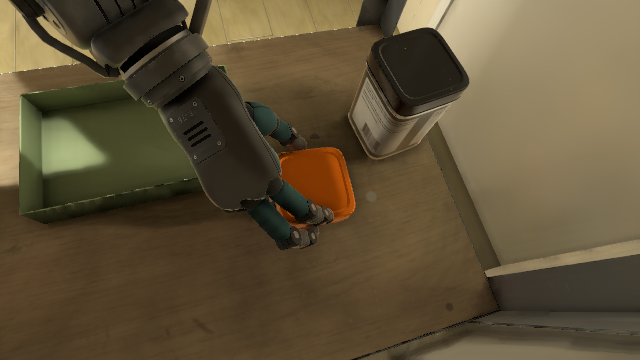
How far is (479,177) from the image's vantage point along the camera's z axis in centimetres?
126.9

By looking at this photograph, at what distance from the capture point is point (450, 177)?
1367 millimetres

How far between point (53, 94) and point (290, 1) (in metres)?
1.47

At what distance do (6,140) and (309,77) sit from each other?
338 mm

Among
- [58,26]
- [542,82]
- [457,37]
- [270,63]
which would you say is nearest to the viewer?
[58,26]

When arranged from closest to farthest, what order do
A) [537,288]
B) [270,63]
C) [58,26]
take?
[58,26] → [537,288] → [270,63]

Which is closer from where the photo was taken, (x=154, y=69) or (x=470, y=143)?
(x=154, y=69)

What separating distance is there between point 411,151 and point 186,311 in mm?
299

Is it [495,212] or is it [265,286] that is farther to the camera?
[495,212]

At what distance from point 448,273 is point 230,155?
263 mm

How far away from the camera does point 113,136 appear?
1.211 feet

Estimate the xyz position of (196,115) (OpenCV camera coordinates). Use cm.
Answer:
(-8.6, -4.5, 23.7)

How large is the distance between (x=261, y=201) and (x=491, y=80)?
1.10 m

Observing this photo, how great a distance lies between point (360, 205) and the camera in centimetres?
37.8

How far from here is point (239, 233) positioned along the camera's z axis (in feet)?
1.16

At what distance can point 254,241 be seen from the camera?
351 millimetres

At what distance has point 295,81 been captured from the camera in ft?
1.40

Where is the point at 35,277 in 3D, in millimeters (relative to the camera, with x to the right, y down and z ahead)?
(-265, 91, 316)

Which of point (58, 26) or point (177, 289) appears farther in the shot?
point (177, 289)

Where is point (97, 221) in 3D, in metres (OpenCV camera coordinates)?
(-0.223, 0.042, 0.340)

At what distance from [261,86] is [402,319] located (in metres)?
0.31

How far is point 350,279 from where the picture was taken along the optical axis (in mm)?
349

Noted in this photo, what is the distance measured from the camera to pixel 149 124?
37.9 cm
